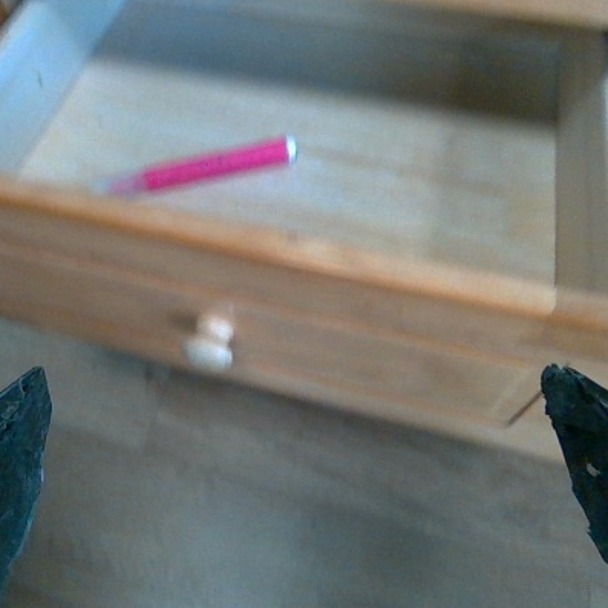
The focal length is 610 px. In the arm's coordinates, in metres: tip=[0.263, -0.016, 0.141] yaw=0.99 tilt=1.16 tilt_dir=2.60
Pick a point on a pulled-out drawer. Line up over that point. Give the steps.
Pulled-out drawer: pixel (207, 256)
Going straight down, the gripper lands: below the picture
Error right in the picture ≈ -0.028 m
Error up in the picture ≈ 0.096 m
Picture right, in the arm's axes = (cos(yaw), sin(yaw)) = (cos(0.99), sin(0.99)) = (0.549, 0.836)
Picture up, in the arm's axes = (-sin(yaw), cos(yaw)) = (-0.836, 0.549)
Move = error right · picture right + error up · picture up = -0.028 · (0.549, 0.836) + 0.096 · (-0.836, 0.549) = (-0.096, 0.029) m
Target = tip + move = (0.263, -0.016) + (-0.096, 0.029) = (0.167, 0.013) m
Distance to move = √((-0.096)² + 0.029²) = 0.100 m
Lined up already (within 0.02 m)? 0.100 ≥ 0.02, so no
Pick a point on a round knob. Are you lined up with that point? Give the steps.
Round knob: pixel (207, 340)
Going straight down, the gripper lands: below the picture
Error right in the picture ≈ -0.036 m
Error up in the picture ≈ 0.093 m
Picture right, in the arm's axes = (cos(yaw), sin(yaw)) = (cos(0.99), sin(0.99)) = (0.549, 0.836)
Picture up, in the arm's axes = (-sin(yaw), cos(yaw)) = (-0.836, 0.549)
Move = error right · picture right + error up · picture up = -0.036 · (0.549, 0.836) + 0.093 · (-0.836, 0.549) = (-0.098, 0.021) m
Target = tip + move = (0.263, -0.016) + (-0.098, 0.021) = (0.165, 0.005) m
Distance to move = √((-0.098)² + 0.021²) = 0.100 m
Lined up (within 0.02 m)? 0.100 ≥ 0.02, so no
